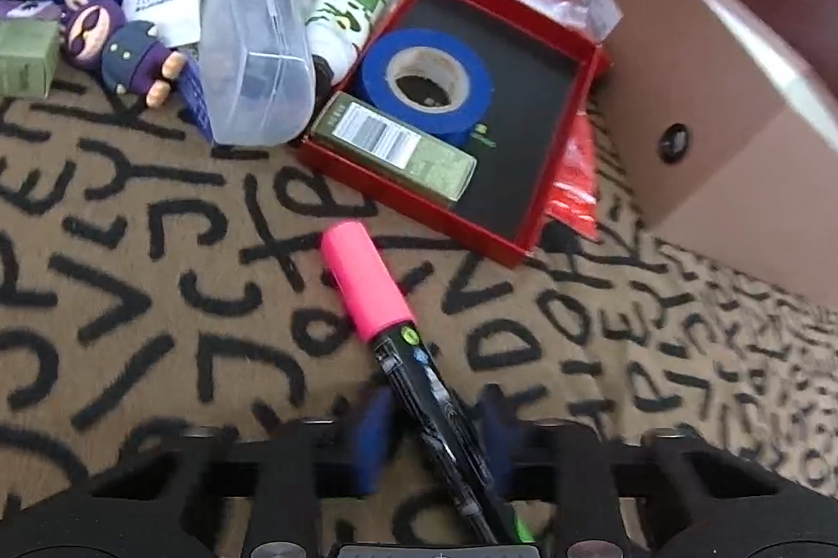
To move the pink cap seen at (386,318) onto the spot where the cardboard box seen at (739,121) is, which way and how far in camera left/right, up/down and forward/back? Measure in cm. 17.8 right, 9.5 up and 8.3 forward
Which side of the image should the red tray seen at (559,157) move toward to become horizontally centred? left
Horizontally, relative to the red tray seen at (559,157), is the green box seen at (394,146) left or right in the picture? left
Vertically in the frame, which direction is the pink cap seen at (386,318) from the green box seen at (394,146): down or up? down
